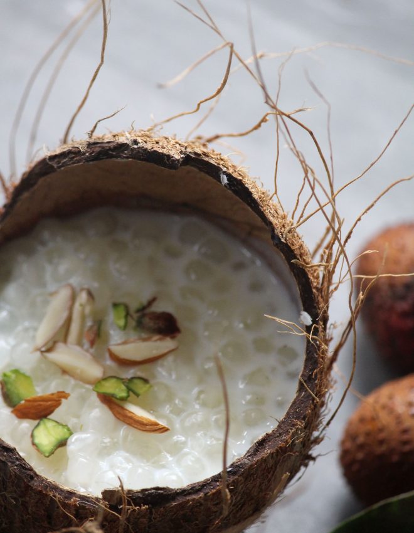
longest dimension the slivered almond at pixel (133, 415)
In centimetres, please. Format: JSON -> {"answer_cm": 2}
For my lab report, what is the width of the green pistachio sliver at pixel (49, 436), in centimetres? Format: JSON -> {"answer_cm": 1}
The slivered almond at pixel (133, 415) — depth, in centimetres? Format: JSON -> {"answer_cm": 32}
